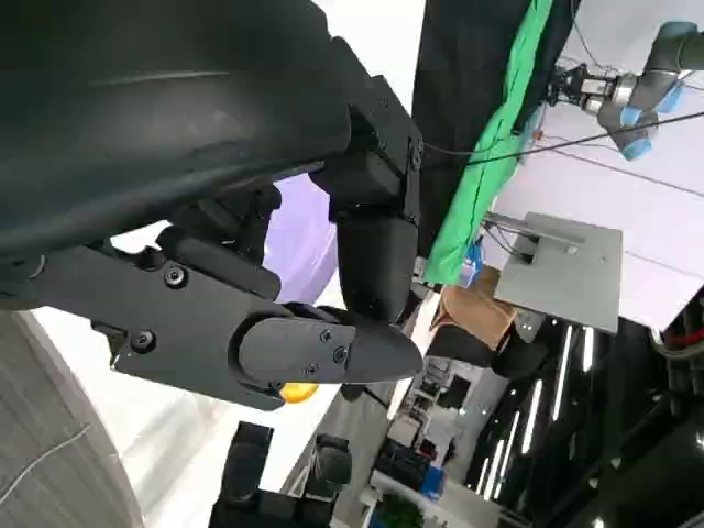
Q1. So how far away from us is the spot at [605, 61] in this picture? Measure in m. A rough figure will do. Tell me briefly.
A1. 1.8 m or so.

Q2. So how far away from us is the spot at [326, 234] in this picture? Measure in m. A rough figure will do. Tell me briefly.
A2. 0.5 m or so.

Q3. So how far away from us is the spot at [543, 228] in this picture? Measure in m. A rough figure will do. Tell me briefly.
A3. 1.5 m or so.

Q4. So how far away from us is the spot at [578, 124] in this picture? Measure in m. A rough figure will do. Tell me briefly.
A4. 1.9 m or so.

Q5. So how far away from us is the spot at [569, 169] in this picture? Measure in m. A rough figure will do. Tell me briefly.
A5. 2.0 m or so.

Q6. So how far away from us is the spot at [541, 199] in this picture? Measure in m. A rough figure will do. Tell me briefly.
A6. 2.2 m or so.

